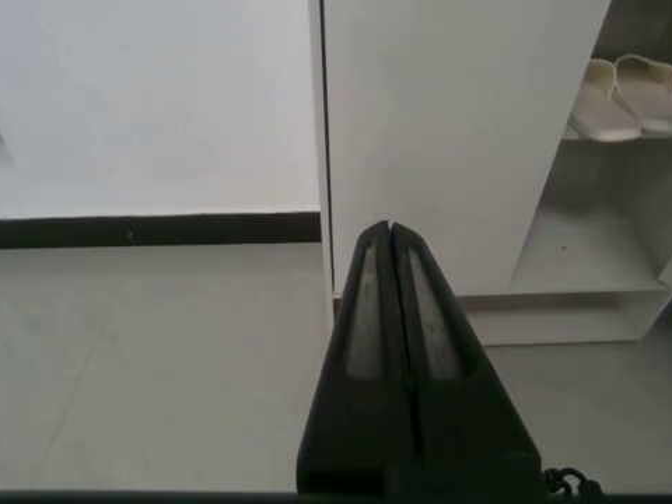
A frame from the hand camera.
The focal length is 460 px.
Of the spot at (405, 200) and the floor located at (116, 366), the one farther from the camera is the floor located at (116, 366).
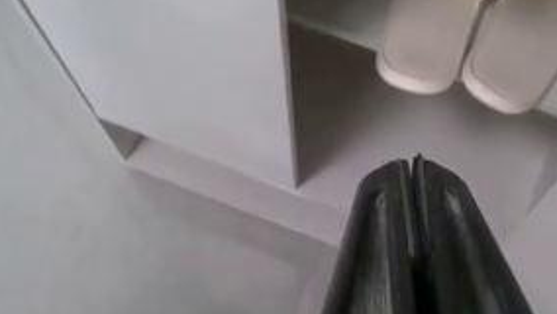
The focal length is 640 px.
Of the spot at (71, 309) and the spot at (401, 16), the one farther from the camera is the spot at (71, 309).
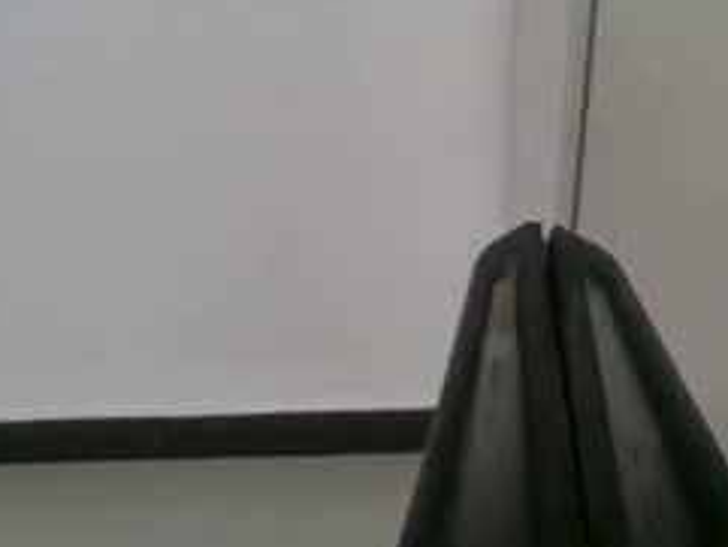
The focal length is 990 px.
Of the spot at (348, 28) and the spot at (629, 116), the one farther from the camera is the spot at (348, 28).
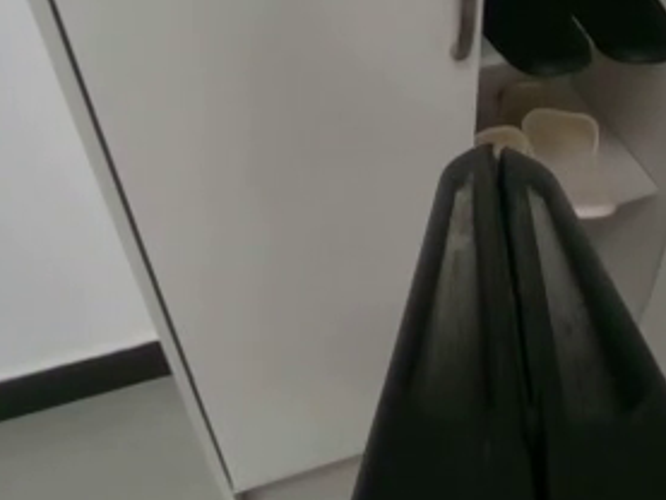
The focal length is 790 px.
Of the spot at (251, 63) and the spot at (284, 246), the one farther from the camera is the spot at (284, 246).
